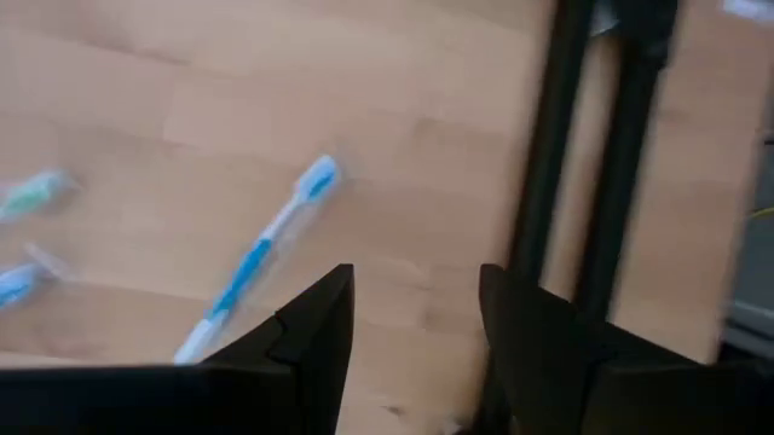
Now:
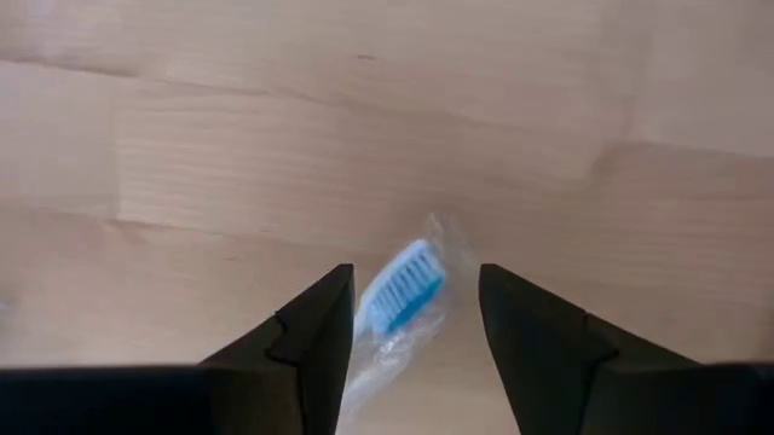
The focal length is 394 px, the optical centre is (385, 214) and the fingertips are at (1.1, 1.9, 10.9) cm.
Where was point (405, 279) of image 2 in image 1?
[318, 173]
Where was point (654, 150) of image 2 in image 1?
[442, 123]
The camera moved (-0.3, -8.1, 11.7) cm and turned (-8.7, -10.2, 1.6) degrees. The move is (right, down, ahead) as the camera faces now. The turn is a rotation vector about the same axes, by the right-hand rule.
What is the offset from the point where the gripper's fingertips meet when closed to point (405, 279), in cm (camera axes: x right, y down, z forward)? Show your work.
Match in image 1: (318, 173)
Lens distortion: small
Without the rotation = (318, 173) rotated by (8.7, 10.2, -1.6) degrees = (386, 113)
Parallax in y = 113 - 279 = -166 px
Pixels from centre = 113 - 214 = -101 px
Depth = (focal length * move down - pixels from centre * move ahead) / parallax = (394 * (-8.1) - (-101) * 11.7) / (-166) = (-3191.4 - (-1181.7)) / (-166) = -2009.7 / (-166) = 12.1 cm
Right of the camera = (x - centre x) * depth / focal length = (405 - 385) * 12.1 / 394 = 0.6 cm
Down from the camera = (y - centre y) * depth / focal length = (279 - 214) * 12.1 / 394 = 2.0 cm
Offset = (right, down, depth) - fingertips = (0.6, 2.0, 12.1) - (1.1, 1.9, 10.9) = (-0.5, 0.1, 1.2) cm
If I closed now, would that point be between the fingertips? maybe
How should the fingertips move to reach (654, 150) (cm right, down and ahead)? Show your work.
Match in image 1: (442, 123)
Lens distortion: small
Without the rotation = (442, 123) rotated by (8.7, 10.2, -1.6) degrees = (518, 49)
Parallax in x = 518 - 654 = -136 px
Pixels from centre = 518 - 385 = 133 px
Depth = (focal length * move right - pixels from centre * move ahead) / parallax = (394 * (-0.3) - 133 * 11.7) / (-136) = (-118.2 - 1556.1) / (-136) = -1674.3 / (-136) = 12.3 cm
Right of the camera = (x - centre x) * depth / focal length = (654 - 385) * 12.3 / 394 = 8.4 cm
Down from the camera = (y - centre y) * depth / focal length = (150 - 214) * 12.3 / 394 = -2.0 cm
Offset = (right, down, depth) - fingertips = (8.4, -2.0, 12.3) - (1.1, 1.9, 10.9) = (7.3, -3.9, 1.4) cm
If I closed now, would that point be between the fingertips? no
